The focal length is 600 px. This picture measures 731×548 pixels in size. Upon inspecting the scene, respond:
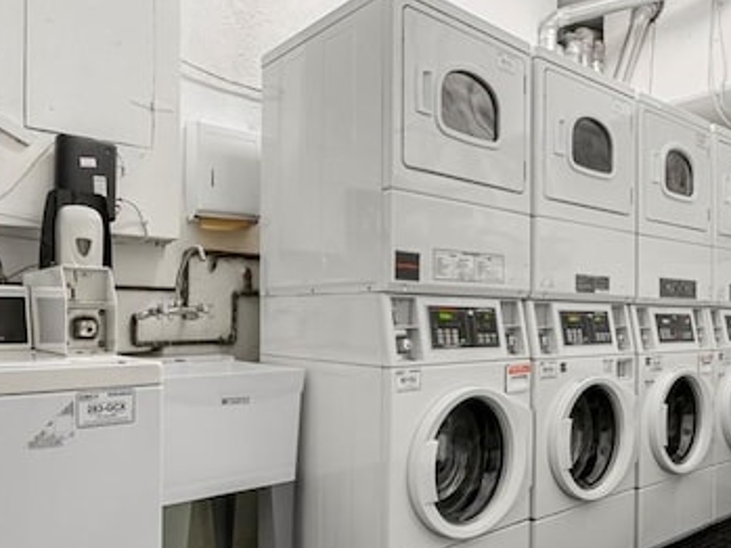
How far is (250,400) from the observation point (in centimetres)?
200

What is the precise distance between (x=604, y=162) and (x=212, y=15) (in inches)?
73.1

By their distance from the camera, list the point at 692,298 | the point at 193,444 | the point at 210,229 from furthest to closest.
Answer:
the point at 692,298 → the point at 210,229 → the point at 193,444

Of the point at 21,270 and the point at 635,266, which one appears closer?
the point at 21,270

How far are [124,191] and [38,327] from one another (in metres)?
0.68

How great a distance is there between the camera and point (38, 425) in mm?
1070

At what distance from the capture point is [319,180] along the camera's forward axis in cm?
221

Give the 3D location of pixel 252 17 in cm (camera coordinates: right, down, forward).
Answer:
(-54, -119, 290)

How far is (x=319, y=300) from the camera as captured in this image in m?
2.18

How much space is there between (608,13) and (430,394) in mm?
3520

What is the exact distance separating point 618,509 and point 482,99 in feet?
6.14

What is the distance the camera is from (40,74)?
207 cm

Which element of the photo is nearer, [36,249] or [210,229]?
[36,249]

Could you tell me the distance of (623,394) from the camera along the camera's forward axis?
266cm

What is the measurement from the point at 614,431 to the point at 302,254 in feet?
5.32

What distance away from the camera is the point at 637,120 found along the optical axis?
2.92 meters

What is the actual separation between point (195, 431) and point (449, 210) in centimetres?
112

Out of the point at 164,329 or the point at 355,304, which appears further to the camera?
the point at 164,329

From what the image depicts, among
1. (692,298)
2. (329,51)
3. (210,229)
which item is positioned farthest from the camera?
(692,298)

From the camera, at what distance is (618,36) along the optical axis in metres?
4.59

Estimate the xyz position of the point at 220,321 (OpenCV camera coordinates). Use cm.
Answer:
(-65, 22, 264)

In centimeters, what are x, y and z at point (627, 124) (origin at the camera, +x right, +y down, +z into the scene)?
(118, -67, 285)

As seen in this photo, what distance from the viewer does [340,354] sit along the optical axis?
206 centimetres
